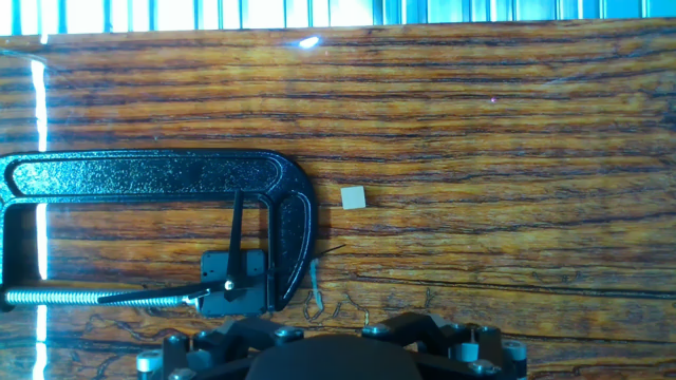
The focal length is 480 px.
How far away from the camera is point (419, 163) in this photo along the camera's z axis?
0.422m

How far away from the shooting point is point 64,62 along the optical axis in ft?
1.375

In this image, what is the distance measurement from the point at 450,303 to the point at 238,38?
0.299 metres

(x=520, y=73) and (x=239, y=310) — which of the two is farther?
(x=520, y=73)

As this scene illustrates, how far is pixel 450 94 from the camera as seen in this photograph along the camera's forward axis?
42.3cm

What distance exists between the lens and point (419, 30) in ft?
1.387

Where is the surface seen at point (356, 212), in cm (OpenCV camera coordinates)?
(1.4, 2.4, 42.2)

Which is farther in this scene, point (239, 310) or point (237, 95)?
point (237, 95)

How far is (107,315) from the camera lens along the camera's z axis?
41.8 centimetres

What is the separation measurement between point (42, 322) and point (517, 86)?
464 millimetres

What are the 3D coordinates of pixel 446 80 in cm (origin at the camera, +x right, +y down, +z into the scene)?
(9.3, -9.3, 42.3)

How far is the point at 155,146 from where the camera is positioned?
419mm

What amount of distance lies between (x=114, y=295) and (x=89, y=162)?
0.114 metres

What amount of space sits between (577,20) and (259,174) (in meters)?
0.310

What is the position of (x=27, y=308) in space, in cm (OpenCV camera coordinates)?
(-27.3, 10.8, 41.7)

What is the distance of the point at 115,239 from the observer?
41.9 centimetres

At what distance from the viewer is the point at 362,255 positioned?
0.421 metres

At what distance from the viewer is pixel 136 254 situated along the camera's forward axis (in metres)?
0.420

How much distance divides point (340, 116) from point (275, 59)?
0.076 metres

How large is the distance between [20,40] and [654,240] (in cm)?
58.1

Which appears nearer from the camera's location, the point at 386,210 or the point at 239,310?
the point at 239,310
